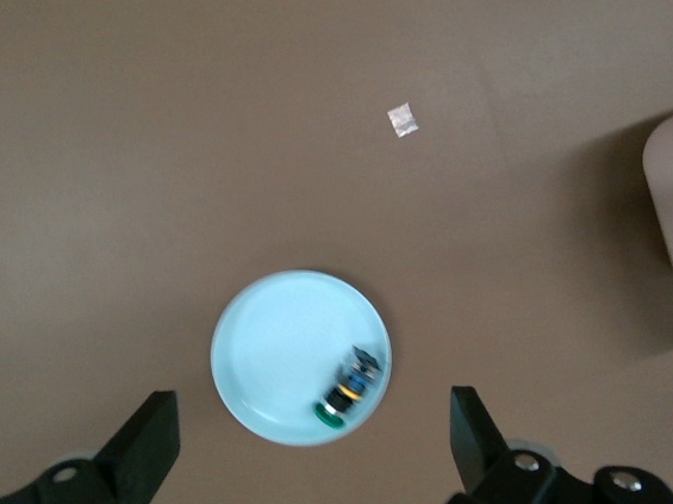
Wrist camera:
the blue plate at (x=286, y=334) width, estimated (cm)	18.8
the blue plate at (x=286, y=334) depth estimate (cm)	49.1
